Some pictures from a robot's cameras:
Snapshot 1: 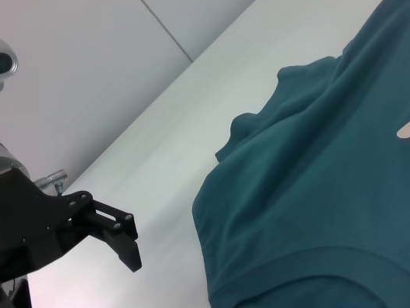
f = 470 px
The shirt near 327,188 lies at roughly 0.389 m from the camera.
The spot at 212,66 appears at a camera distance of 0.757 m.
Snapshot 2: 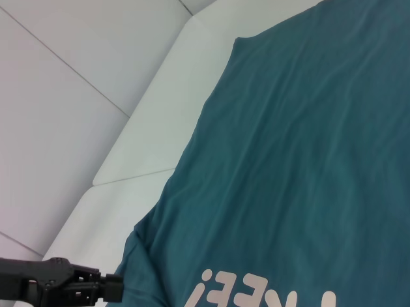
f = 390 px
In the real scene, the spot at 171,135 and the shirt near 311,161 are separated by 0.368 m, point to point.
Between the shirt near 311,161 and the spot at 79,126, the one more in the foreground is the shirt near 311,161.
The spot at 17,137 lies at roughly 0.840 m from the camera.
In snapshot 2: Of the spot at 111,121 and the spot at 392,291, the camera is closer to the spot at 392,291.
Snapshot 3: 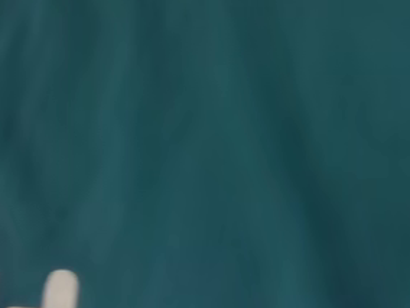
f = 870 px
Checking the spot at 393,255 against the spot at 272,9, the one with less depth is the spot at 393,255.
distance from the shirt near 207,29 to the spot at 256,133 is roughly 0.051 m
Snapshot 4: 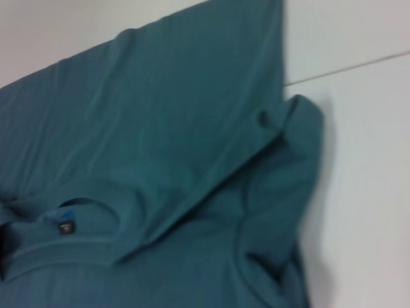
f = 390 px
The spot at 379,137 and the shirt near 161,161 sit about 0.207 m from each other.
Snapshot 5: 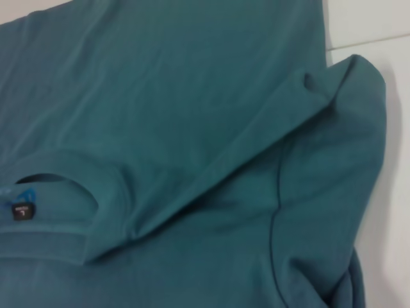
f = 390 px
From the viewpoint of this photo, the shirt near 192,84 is 0.329 m away.
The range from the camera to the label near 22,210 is 0.313 m.
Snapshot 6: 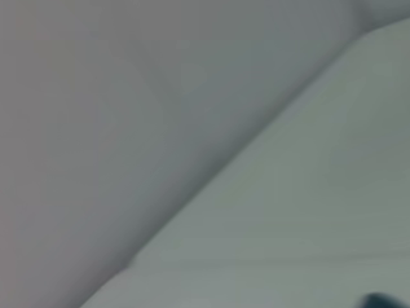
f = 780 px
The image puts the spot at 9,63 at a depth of 0.976 m.
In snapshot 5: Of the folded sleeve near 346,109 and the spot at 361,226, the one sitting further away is the folded sleeve near 346,109.
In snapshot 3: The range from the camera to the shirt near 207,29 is 0.346 m.
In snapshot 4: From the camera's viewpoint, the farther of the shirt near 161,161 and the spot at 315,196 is the shirt near 161,161.
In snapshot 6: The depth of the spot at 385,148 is 0.852 m.
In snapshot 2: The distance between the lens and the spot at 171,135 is 0.741 m.
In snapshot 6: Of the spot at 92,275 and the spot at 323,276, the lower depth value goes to the spot at 323,276.
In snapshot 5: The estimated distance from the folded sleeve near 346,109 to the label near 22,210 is 0.257 m.
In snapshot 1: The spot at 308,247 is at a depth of 0.361 m.
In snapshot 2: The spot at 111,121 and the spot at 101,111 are 0.036 m apart.
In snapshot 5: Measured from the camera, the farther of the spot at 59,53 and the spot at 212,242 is the spot at 59,53.
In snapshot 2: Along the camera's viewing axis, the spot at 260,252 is 0.392 m out.
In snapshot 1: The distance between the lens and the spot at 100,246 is 0.581 m.
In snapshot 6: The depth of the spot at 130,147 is 1.065 m.
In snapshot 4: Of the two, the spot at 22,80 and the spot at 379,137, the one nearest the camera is the spot at 379,137.
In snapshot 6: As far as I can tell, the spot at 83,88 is 1.030 m from the camera.
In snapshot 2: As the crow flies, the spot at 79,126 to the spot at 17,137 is 0.140 m.
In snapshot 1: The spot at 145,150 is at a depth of 0.700 m.
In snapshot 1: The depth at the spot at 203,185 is 0.496 m.
